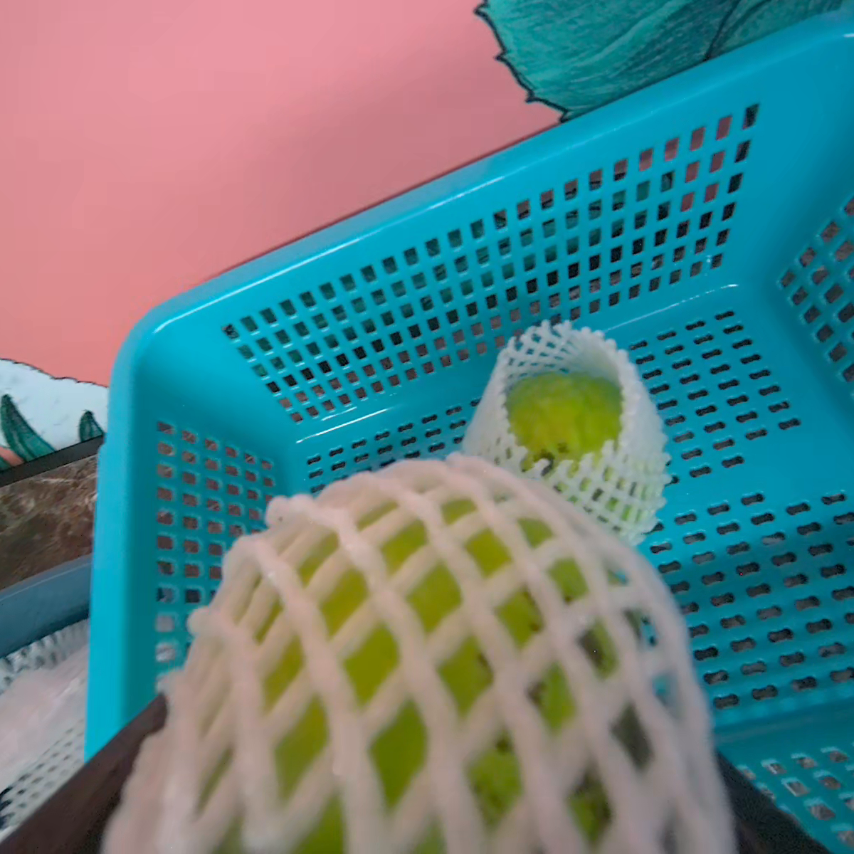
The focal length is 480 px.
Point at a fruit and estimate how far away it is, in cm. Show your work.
Position in the image: (561, 407)
Endpoints: (510, 425), (621, 408)
Apparent size = sqrt((621 - 510)^2 + (425 - 408)^2) = 112 px
True size ≈ 3.9 cm
Distance from the camera = focal length * true size / apparent size = 480 * 3.9 / 112 = 16.7 cm
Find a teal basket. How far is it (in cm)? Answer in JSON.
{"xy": [813, 220], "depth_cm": 21.9}
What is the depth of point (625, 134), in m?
0.19
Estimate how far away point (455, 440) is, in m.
0.28
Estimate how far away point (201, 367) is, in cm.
24.3
